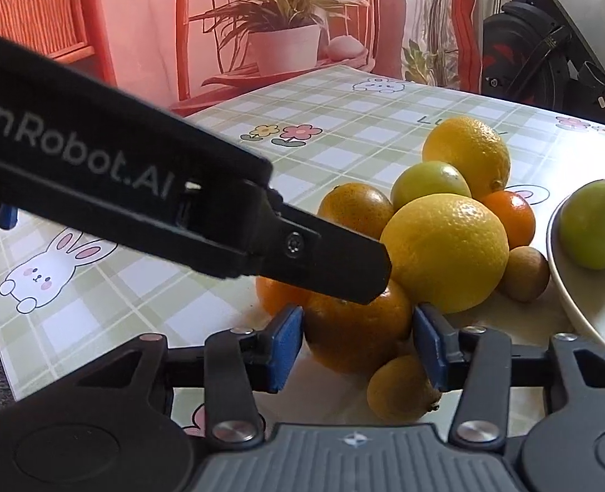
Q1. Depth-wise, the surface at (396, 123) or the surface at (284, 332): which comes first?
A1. Of the surface at (284, 332) and the surface at (396, 123), the one nearer the lens is the surface at (284, 332).

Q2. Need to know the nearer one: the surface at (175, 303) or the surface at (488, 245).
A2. Weighing the surface at (175, 303) against the surface at (488, 245) for camera distance, the nearer is the surface at (488, 245).

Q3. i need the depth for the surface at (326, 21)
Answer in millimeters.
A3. The picture puts the surface at (326, 21) at a depth of 672 millimetres.

